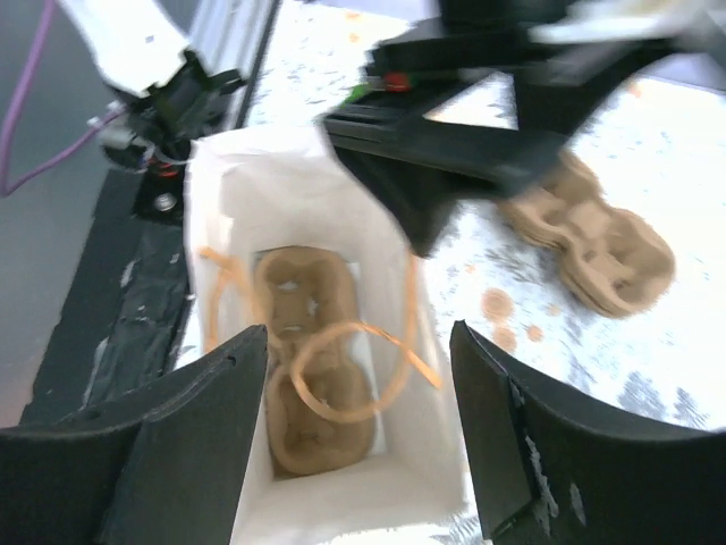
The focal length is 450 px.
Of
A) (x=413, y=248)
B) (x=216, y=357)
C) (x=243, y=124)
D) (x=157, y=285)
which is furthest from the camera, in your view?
(x=243, y=124)

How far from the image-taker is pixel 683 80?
0.640m

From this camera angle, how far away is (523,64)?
0.127 meters

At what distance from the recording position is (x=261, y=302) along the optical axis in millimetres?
418

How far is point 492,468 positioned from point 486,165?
0.247ft

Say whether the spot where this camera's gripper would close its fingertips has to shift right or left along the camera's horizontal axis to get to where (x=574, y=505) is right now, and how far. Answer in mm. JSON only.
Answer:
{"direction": "right", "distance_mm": 32}

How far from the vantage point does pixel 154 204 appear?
0.508 m

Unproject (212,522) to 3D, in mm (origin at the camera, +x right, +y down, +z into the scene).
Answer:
(-33, 53, 96)

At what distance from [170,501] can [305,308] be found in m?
0.364

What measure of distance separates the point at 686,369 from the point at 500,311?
23.2 centimetres

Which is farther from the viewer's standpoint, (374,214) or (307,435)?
(307,435)

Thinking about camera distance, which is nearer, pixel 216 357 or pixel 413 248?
pixel 216 357

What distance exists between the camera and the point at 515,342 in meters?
0.508

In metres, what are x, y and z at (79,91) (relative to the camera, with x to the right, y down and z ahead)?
(-0.350, -0.229, 0.543)

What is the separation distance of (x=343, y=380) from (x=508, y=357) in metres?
0.310

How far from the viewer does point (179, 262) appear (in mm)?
497

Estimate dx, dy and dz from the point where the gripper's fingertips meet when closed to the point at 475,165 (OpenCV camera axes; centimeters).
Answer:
(3.2, -5.0, -2.8)

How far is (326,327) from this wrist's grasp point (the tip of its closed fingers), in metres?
0.281

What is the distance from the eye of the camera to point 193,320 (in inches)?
18.86

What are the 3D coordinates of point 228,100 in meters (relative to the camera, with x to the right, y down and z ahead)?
(-0.169, -0.222, 0.556)

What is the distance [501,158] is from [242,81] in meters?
0.494

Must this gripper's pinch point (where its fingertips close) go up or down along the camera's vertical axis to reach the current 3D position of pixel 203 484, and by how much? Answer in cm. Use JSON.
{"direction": "down", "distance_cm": 2.3}

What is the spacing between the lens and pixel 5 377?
0.445 metres

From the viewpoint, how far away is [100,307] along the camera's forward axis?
0.473 meters

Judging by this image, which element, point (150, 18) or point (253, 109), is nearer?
point (150, 18)

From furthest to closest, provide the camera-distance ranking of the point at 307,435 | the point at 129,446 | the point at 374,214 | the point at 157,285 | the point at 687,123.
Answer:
the point at 687,123
the point at 157,285
the point at 307,435
the point at 374,214
the point at 129,446

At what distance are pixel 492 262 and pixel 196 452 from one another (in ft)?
1.593
